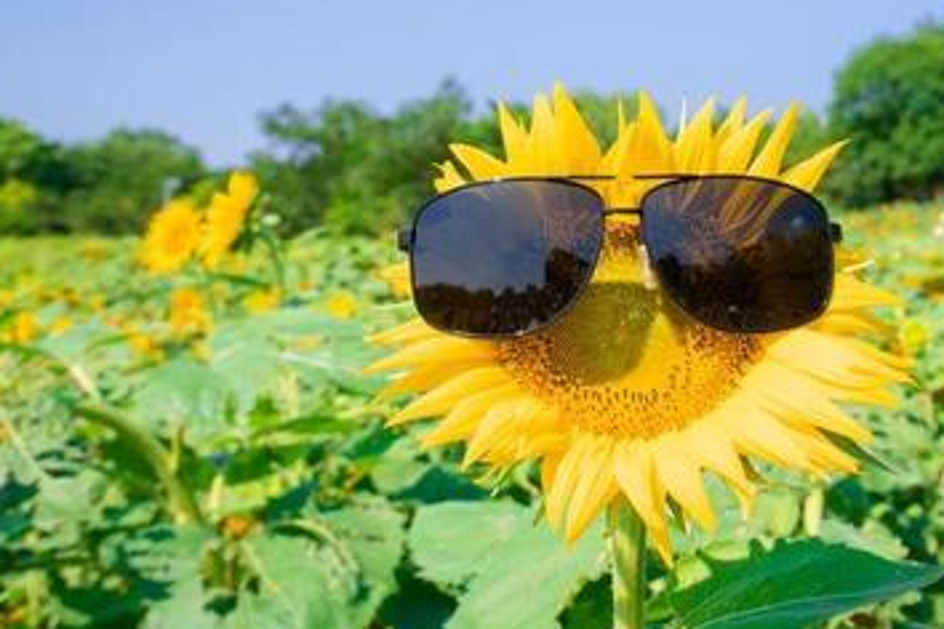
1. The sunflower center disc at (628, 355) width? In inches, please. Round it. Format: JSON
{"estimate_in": 3}
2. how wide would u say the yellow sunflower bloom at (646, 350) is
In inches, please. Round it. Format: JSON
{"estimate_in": 7}
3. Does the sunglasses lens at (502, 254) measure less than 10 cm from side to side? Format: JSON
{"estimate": true}
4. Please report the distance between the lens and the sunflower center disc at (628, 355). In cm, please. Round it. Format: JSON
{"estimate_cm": 41}
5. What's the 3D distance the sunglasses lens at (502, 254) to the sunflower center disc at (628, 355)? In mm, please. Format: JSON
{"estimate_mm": 58}
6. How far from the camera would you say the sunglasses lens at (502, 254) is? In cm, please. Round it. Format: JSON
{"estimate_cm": 39}
